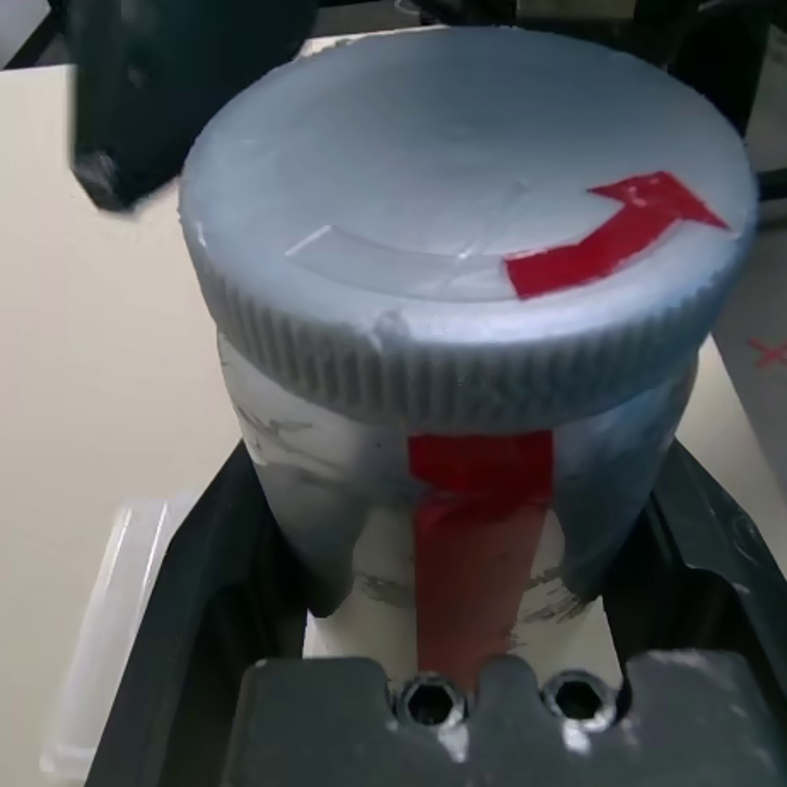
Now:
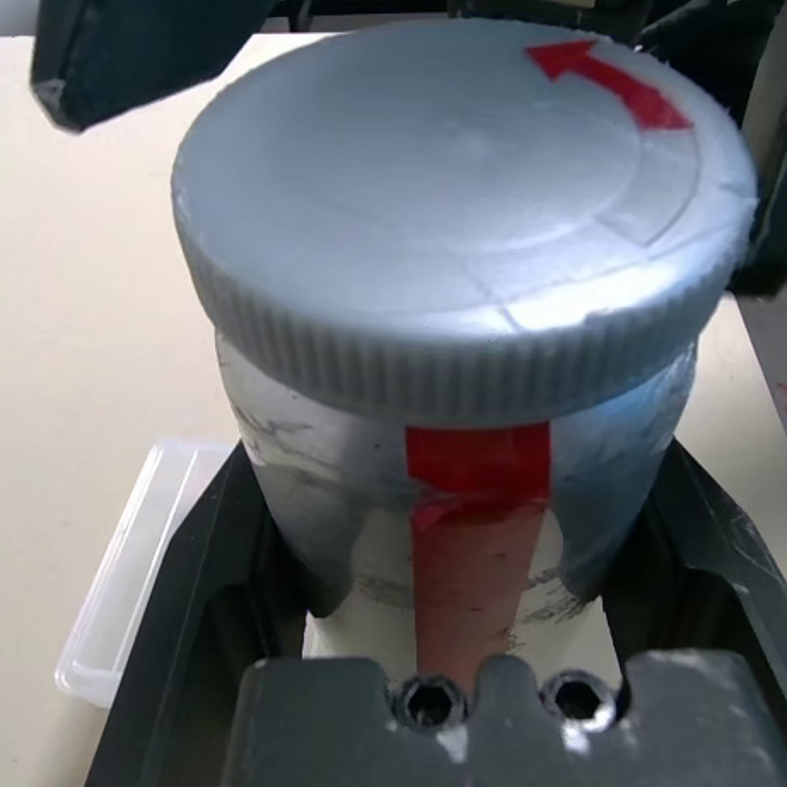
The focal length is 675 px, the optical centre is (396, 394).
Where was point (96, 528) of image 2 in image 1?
[73, 589]
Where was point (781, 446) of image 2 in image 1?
[744, 424]
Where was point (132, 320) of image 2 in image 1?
[88, 367]
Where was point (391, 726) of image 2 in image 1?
on the gripper
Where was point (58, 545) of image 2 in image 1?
[37, 611]
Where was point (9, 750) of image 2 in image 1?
out of view
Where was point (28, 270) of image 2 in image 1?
out of view
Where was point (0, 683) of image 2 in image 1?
out of view
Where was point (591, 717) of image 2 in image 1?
on the gripper
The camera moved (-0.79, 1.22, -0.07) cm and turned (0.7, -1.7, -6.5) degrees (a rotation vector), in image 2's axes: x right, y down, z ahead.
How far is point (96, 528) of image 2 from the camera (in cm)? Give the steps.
In image 1: (73, 589)
Lens distortion: small
Corrected for the turn = (73, 589) rotated by (-0.7, 1.7, 6.5) degrees = (76, 559)
Disparity in y = 559 − 528 = 31 px
Pixels from centre = 559 − 394 = 165 px
Depth = (focal length × move down − pixels from centre × move ahead) ÷ disparity = (675 × 1.22 − 165 × (-0.07)) ÷ 31 = (823.5 − (-11.55)) ÷ 31 = 835.05 ÷ 31 = 26.9 cm
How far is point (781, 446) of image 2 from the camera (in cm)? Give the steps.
In image 1: (744, 424)
Lens distortion: small
Corrected for the turn = (744, 424) rotated by (-0.7, 1.7, 6.5) degrees = (764, 474)
Disparity in y = 474 − 446 = 28 px
Pixels from centre = 474 − 394 = 80 px
Depth = (focal length × move down − pixels from centre × move ahead) ÷ disparity = (675 × 1.22 − 80 × (-0.07)) ÷ 28 = (823.5 − (-5.6)) ÷ 28 = 829.1 ÷ 28 = 29.6 cm
